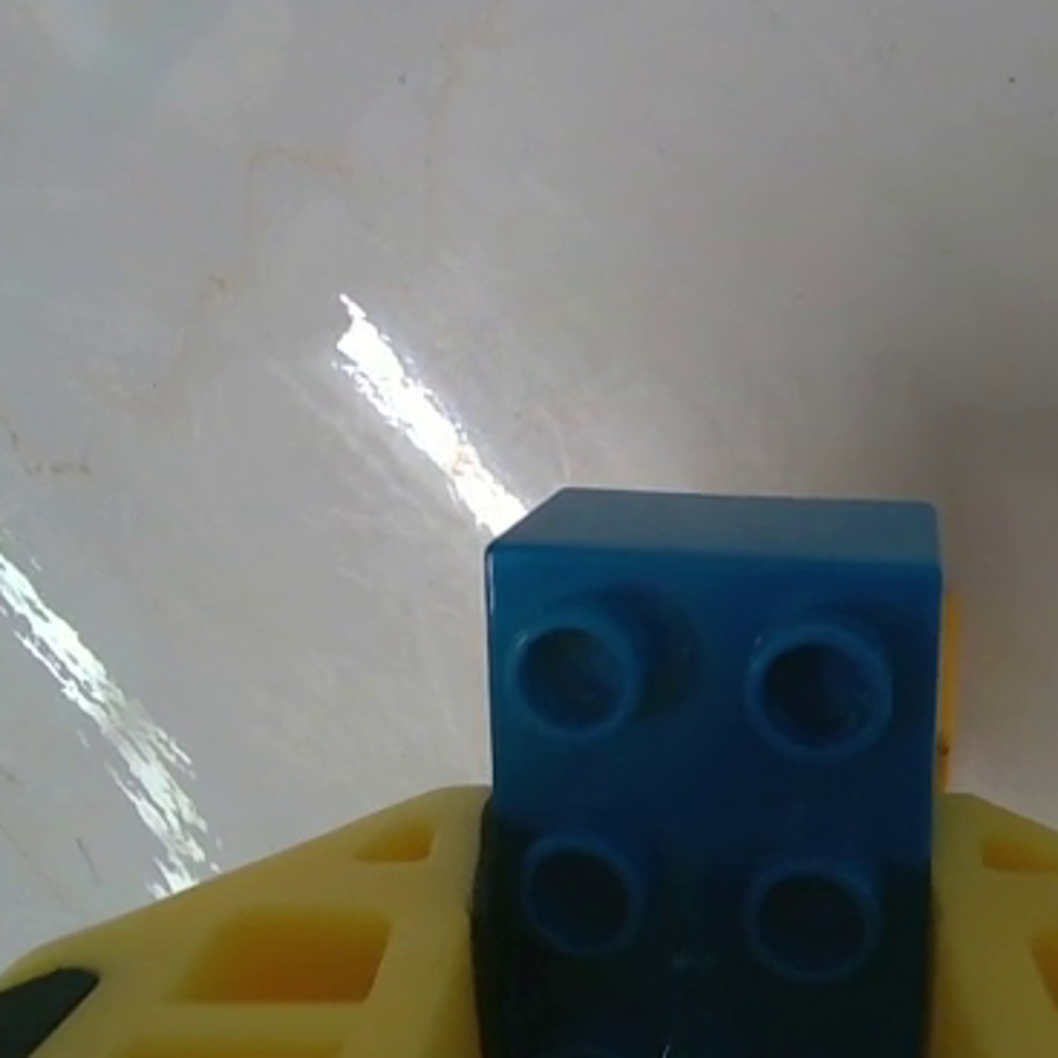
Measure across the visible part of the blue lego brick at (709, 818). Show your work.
Real size: about 3.0 cm
Edges: (488, 811), (929, 826)
Apparent size = sqrt((929 - 488)^2 + (826 - 811)^2) = 441 px
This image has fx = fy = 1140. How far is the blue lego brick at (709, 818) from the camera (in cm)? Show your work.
Depth = focal length * real size / apparent size = 1140 * 3.0 / 441 = 7.8 cm
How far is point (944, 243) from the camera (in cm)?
12.4
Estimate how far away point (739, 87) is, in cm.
12.7
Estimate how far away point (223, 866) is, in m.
0.165
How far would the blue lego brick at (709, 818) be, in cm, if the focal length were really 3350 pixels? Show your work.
Depth = focal length * real size / apparent size = 3350 * 3.0 / 441 = 22.8 cm
